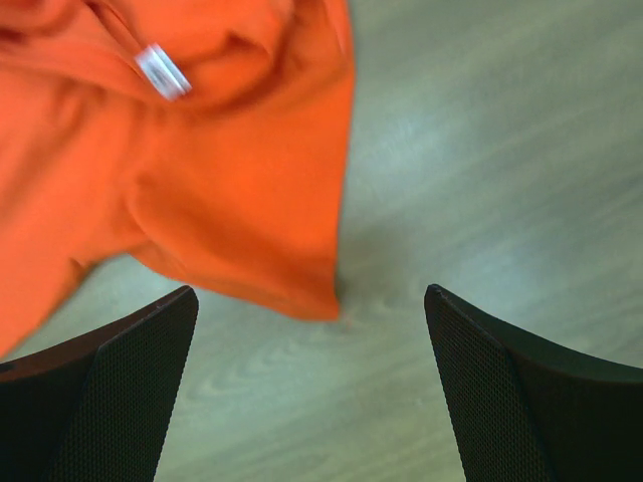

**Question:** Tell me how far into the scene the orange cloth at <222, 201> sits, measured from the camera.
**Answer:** It's about 9.9 inches away.

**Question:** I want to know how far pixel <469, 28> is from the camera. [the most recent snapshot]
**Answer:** Its depth is about 9.0 inches.

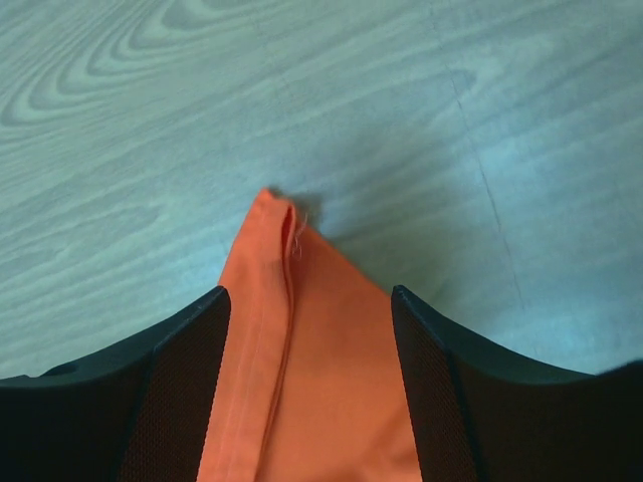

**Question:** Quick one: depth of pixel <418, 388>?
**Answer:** The camera is 4.3 inches from pixel <418, 388>.

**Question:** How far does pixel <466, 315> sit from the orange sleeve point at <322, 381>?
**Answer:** Just about 2.8 inches.

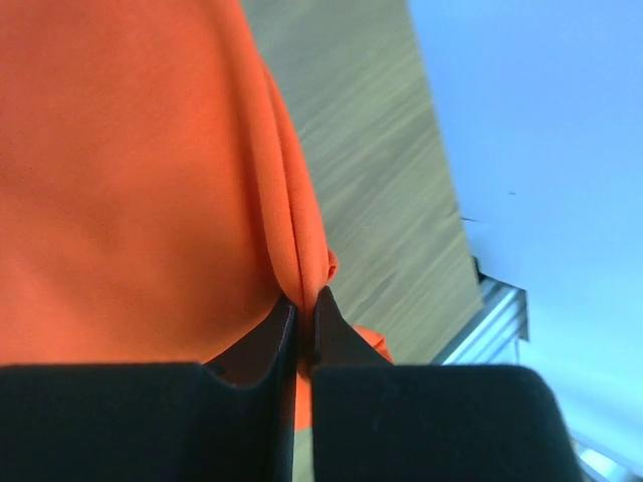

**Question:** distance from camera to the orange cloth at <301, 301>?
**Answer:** 5.1 inches.

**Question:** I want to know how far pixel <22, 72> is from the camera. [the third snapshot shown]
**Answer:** Roughly 4.3 inches from the viewpoint.

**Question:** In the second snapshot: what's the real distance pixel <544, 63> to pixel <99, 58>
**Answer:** It comes to 7.7 inches.

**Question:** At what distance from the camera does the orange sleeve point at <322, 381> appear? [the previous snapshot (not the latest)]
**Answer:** I'd say 7.2 inches.

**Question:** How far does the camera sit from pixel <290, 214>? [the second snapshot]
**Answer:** Approximately 6.5 inches.

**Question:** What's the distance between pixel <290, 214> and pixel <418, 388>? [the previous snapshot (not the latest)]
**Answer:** It comes to 3.4 inches.

